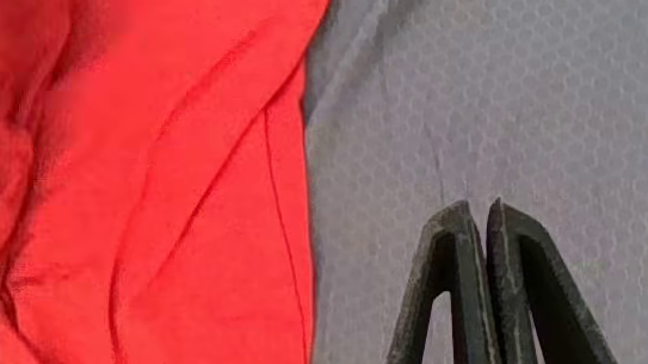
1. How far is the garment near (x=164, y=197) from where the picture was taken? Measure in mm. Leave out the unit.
360
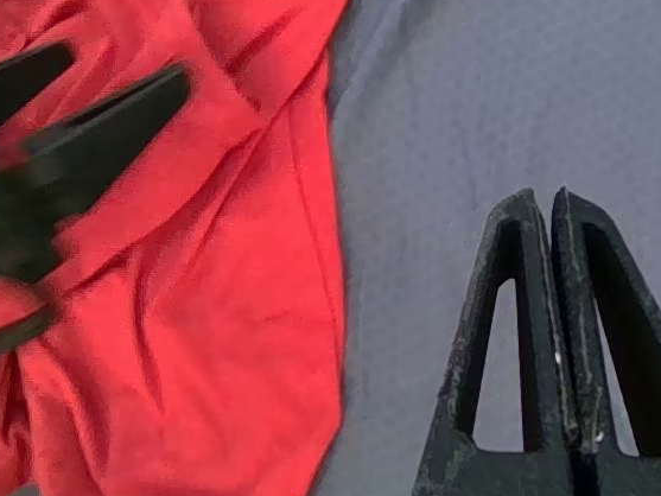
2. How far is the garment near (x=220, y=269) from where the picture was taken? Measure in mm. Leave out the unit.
339
